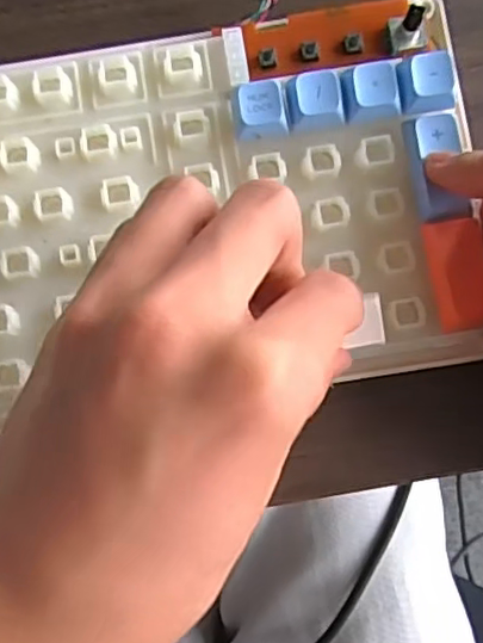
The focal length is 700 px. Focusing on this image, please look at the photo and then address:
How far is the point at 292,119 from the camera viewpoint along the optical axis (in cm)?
23.9

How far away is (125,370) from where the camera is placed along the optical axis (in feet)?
0.476

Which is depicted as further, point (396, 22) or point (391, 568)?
point (391, 568)

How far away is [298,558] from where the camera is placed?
33.5 centimetres

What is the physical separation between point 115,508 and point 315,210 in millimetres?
136

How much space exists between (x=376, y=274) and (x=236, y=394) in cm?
11.0

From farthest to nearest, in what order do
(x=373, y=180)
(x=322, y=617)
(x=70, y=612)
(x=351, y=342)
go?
(x=322, y=617)
(x=373, y=180)
(x=351, y=342)
(x=70, y=612)

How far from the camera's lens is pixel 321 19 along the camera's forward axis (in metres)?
0.262

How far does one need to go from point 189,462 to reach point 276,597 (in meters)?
0.222

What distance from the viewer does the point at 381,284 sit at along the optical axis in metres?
0.239

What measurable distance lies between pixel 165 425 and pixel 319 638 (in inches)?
9.14

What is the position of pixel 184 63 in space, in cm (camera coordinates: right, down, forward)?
(-2.0, -9.0, 25.3)

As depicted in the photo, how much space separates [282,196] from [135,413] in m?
0.069

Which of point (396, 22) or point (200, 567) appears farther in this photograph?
point (396, 22)

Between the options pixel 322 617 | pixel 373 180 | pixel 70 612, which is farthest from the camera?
pixel 322 617

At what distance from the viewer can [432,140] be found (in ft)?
0.793

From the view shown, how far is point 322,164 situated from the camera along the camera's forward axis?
24.7cm

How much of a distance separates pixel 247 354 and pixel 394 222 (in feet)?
0.383

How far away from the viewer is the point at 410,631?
328mm

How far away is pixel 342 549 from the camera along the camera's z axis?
333 mm

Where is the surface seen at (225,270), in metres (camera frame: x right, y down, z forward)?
(-0.004, -0.011, 0.161)

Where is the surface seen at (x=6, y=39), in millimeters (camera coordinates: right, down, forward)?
(-94, -111, 283)

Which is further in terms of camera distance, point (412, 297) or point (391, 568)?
point (391, 568)
